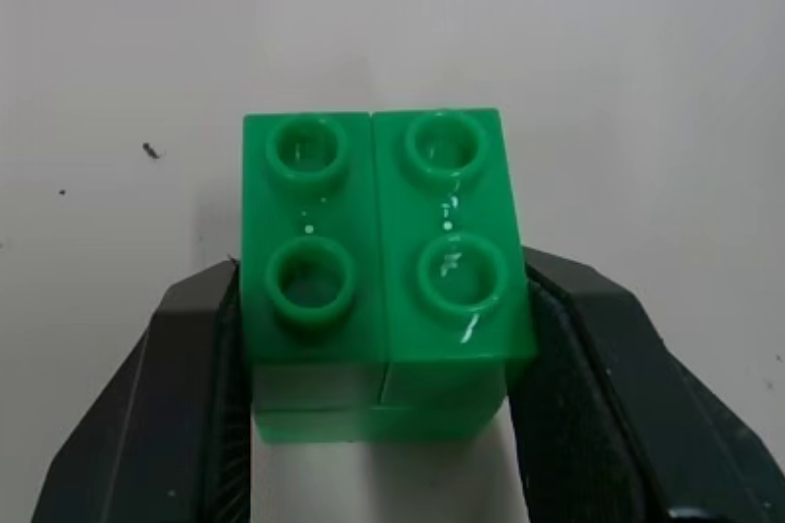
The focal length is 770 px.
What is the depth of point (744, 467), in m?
0.06
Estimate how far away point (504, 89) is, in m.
0.13
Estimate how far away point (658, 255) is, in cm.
11.2
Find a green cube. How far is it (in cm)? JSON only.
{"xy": [455, 281], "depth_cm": 8.6}
